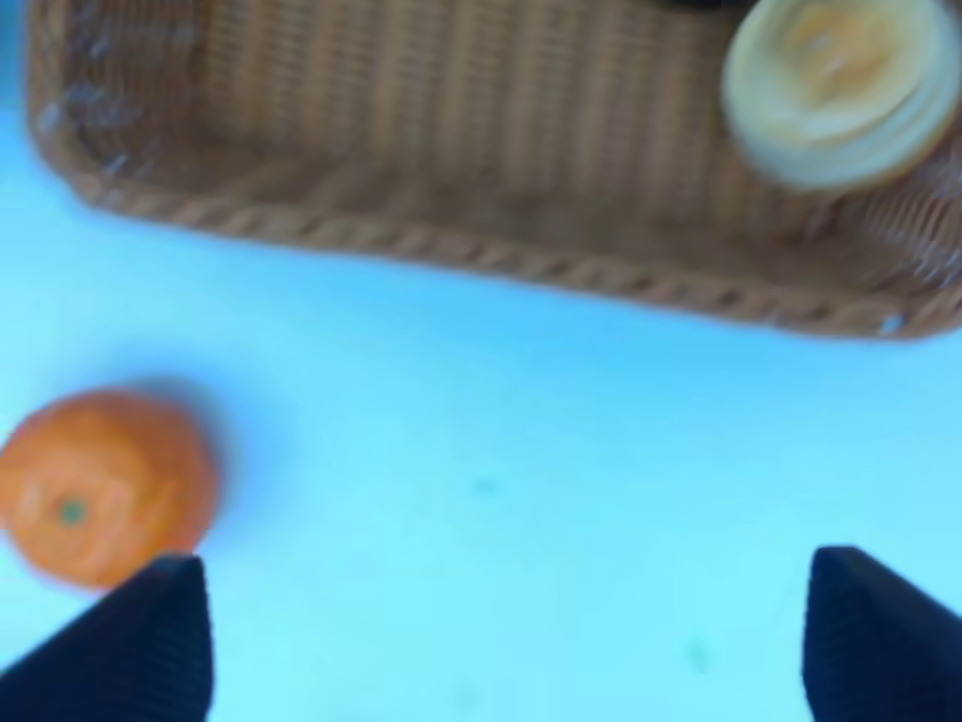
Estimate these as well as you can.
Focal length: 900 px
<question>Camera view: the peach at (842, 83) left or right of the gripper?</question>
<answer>right</answer>
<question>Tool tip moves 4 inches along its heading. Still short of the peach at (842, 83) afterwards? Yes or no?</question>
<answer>Yes</answer>
